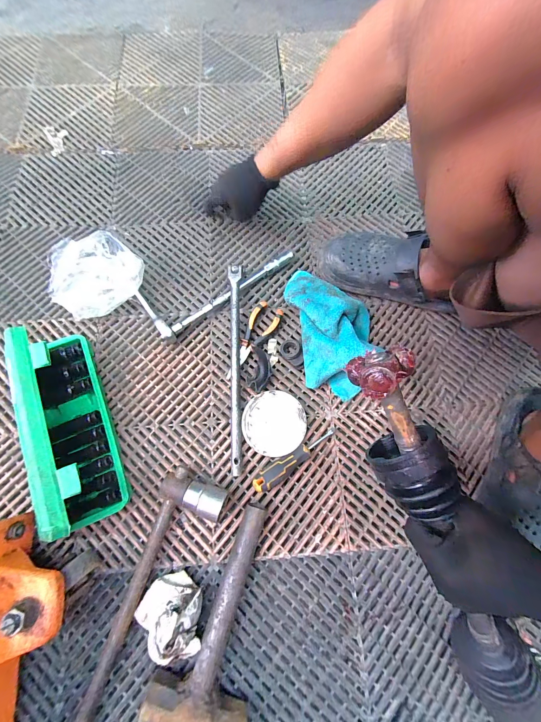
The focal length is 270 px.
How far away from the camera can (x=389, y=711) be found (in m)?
0.347

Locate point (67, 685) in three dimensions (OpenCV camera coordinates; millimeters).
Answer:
(-269, 430, 354)

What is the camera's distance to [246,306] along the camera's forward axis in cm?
50.8

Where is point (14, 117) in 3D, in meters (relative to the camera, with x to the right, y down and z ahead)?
(-0.572, -0.544, 0.597)

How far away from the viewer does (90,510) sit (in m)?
0.380

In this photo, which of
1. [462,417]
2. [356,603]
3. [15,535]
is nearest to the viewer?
[15,535]

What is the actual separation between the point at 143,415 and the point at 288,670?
41.0cm

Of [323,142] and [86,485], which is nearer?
[323,142]

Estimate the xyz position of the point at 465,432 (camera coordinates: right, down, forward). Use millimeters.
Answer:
(327, 121, 448)

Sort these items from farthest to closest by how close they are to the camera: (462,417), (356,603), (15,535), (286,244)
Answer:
(286,244), (462,417), (356,603), (15,535)

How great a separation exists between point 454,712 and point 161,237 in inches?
33.88

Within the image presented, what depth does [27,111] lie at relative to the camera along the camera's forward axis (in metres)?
0.602

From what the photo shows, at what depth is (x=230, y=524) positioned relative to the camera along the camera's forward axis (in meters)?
0.406

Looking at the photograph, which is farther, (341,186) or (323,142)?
(341,186)

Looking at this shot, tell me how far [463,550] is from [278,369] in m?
0.323

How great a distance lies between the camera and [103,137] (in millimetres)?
602

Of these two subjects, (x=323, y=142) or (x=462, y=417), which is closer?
(x=323, y=142)

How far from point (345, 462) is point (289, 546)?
14.9 cm

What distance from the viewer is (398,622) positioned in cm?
37.2

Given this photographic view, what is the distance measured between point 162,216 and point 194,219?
69 mm

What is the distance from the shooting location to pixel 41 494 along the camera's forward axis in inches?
12.40

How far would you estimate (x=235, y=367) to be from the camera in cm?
44.6

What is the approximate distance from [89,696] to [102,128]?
99.7cm
